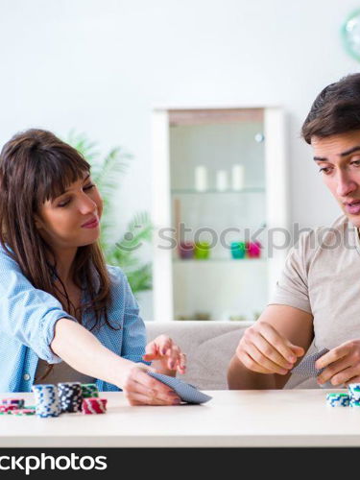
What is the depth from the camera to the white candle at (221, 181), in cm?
518.8
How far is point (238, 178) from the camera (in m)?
5.16
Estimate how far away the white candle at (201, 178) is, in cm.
516.8
